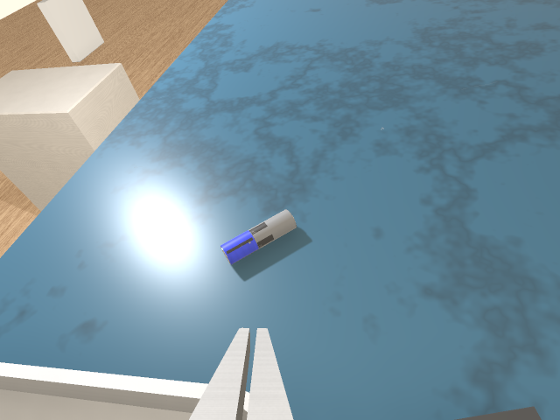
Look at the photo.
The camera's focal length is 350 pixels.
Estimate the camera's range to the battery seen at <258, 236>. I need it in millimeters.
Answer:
223
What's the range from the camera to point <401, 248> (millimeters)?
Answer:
214
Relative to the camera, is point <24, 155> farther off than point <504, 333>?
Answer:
yes
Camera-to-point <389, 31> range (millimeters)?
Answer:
423
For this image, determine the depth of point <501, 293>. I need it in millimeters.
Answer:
185
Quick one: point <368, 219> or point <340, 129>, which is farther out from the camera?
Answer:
point <340, 129>
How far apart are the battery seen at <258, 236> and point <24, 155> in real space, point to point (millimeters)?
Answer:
1319
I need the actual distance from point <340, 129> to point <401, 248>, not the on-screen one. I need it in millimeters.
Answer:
133
